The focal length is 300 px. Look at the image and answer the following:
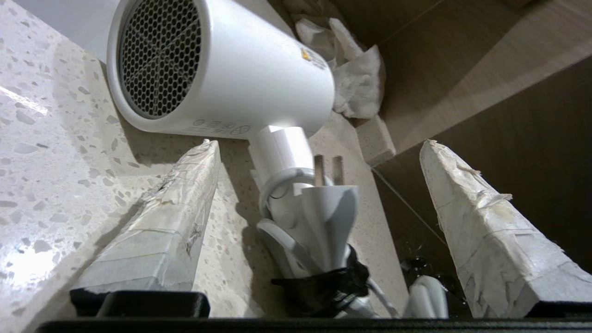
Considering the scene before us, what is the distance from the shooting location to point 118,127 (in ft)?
0.42

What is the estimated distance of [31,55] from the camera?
113 mm

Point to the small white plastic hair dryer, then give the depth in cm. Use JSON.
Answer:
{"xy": [231, 69], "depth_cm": 11.9}

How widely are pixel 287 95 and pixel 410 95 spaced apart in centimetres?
38.8

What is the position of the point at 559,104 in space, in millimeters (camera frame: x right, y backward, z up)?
(341, -383, 82)

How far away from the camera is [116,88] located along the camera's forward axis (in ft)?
0.43

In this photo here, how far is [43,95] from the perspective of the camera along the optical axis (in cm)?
11.0

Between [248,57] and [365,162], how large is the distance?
0.37 meters

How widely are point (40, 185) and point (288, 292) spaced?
0.381 feet

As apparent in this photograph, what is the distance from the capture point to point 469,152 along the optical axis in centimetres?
44.5

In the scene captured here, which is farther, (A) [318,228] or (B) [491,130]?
(B) [491,130]

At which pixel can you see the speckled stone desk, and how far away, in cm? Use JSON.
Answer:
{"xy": [56, 152], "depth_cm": 10.4}

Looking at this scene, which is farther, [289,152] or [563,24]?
[563,24]

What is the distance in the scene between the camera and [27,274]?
0.08m

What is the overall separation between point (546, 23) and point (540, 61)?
0.06 metres

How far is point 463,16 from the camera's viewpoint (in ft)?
1.56

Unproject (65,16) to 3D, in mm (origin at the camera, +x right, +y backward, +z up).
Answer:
(-106, -136, 69)

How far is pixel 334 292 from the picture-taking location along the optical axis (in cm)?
14.2

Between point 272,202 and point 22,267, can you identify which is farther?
point 272,202
